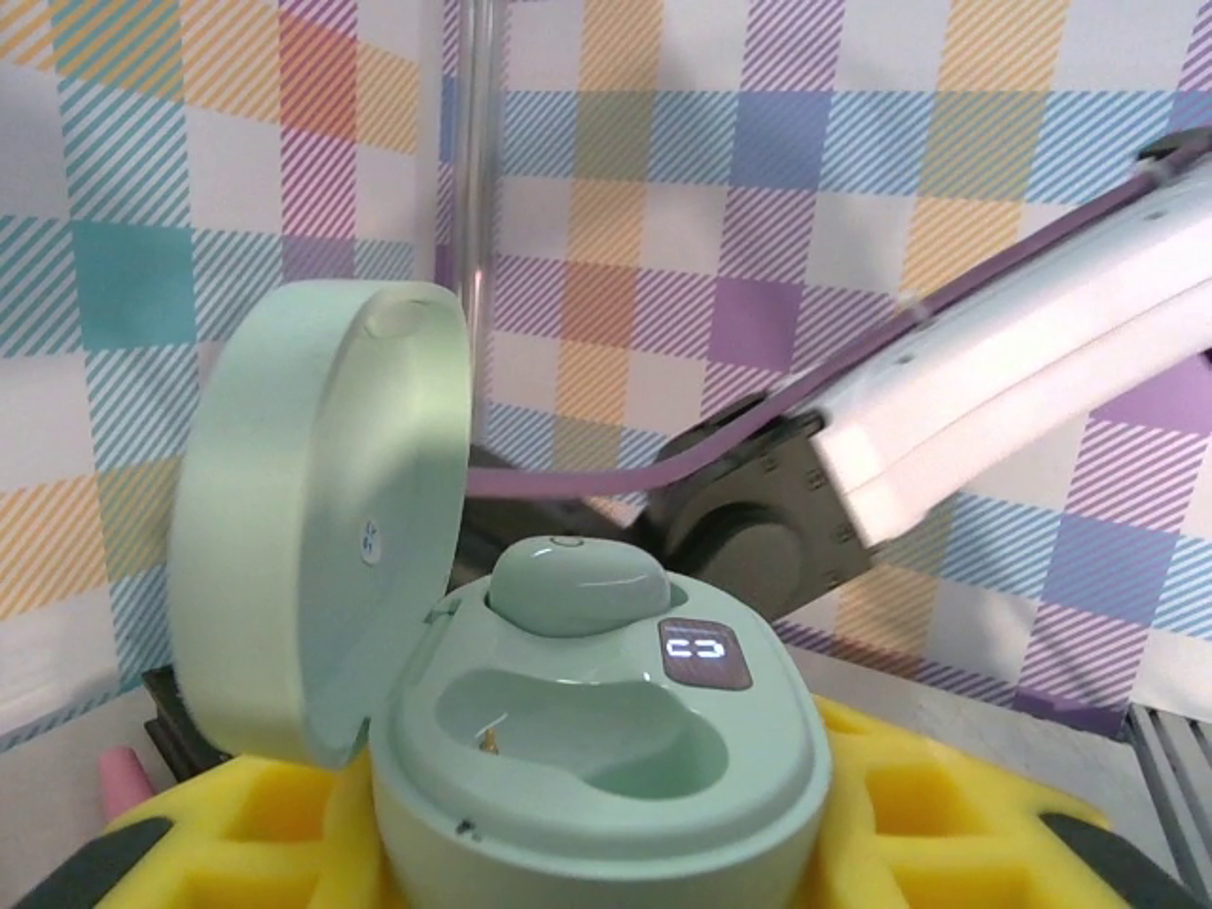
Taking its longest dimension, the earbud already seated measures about 21 mm.
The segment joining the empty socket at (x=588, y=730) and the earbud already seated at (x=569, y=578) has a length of 18 mm.
